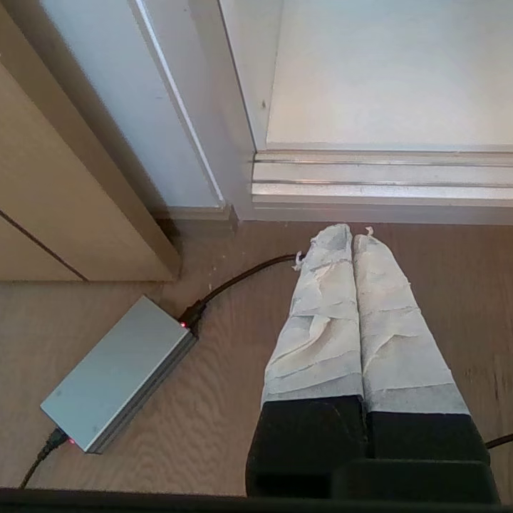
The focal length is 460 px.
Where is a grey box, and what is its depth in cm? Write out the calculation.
Pixel: (92, 405)
Endpoints: (66, 433), (172, 318)
Size in the image = √((172 − 66)² + (433 − 318)²) = 156 px
True size ≈ 21.1 cm
Depth = focal length × true size ÷ size in the image = 460 × 21.1 ÷ 156 = 62.2 cm
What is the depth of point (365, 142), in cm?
79.7
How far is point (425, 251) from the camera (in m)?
0.786
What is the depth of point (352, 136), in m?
0.804
